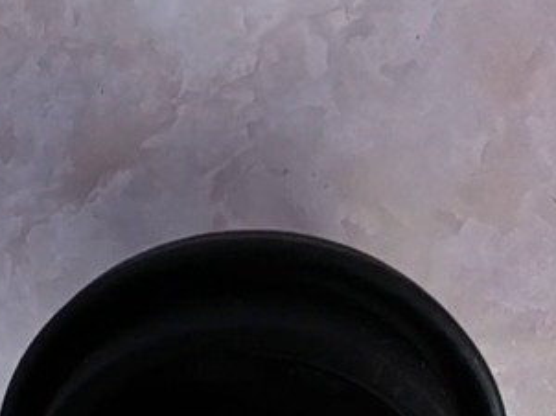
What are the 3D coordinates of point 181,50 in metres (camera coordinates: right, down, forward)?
(-0.031, -0.051, 0.204)

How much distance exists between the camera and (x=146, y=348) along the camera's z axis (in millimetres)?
94

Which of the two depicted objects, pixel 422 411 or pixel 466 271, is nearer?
pixel 422 411

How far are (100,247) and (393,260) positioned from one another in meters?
0.10

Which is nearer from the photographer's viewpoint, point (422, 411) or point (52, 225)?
point (422, 411)

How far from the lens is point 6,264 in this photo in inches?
8.18

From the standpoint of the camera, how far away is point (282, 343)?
0.315 ft

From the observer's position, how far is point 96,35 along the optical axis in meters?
0.20

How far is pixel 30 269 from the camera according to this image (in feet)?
0.68

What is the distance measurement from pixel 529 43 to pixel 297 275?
0.476ft

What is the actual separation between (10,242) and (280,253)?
135mm

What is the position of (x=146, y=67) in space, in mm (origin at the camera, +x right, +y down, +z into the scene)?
(-43, -45, 204)

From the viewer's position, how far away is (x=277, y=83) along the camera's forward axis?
0.20m

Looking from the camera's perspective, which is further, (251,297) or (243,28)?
(243,28)

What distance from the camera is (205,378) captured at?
9.7cm

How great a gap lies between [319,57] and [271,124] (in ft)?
0.09

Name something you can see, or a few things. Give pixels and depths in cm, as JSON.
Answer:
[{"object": "round lid", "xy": [256, 343], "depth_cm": 9.6}]

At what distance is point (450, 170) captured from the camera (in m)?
0.21
